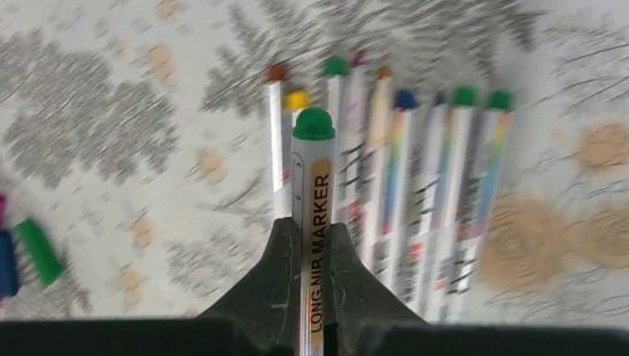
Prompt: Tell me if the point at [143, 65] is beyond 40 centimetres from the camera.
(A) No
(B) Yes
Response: (A) No

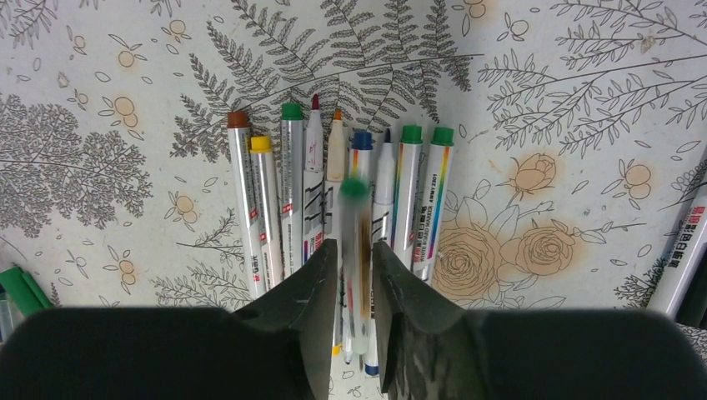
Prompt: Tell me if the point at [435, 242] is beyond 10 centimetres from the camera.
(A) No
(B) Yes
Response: (B) Yes

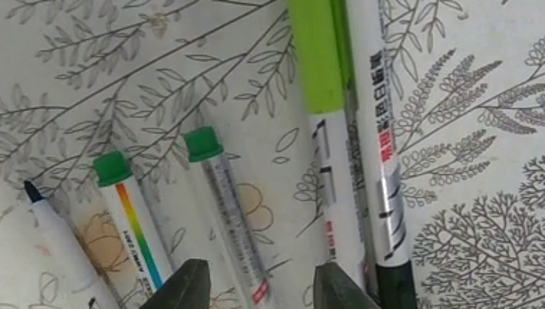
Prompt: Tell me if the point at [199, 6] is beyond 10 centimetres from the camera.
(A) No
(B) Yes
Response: (B) Yes

